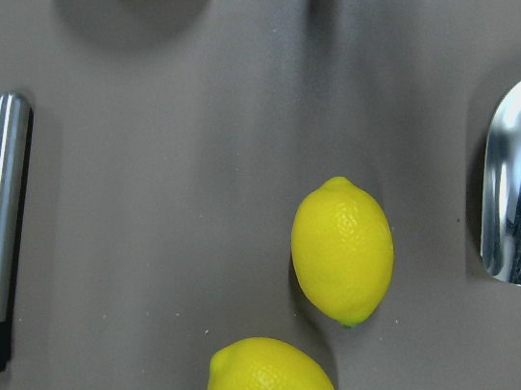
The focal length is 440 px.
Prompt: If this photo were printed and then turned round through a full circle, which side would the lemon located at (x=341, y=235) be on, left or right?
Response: right

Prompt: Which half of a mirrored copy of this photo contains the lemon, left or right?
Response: left

